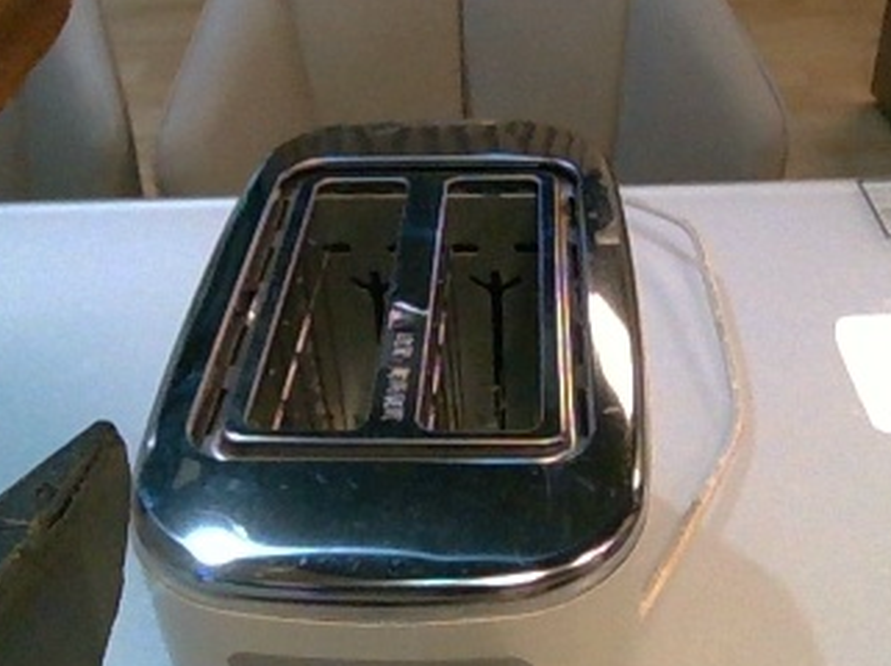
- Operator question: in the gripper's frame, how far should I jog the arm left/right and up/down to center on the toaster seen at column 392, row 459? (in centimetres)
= left 3.7, down 14.7
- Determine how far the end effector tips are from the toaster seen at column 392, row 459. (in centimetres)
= 22.3
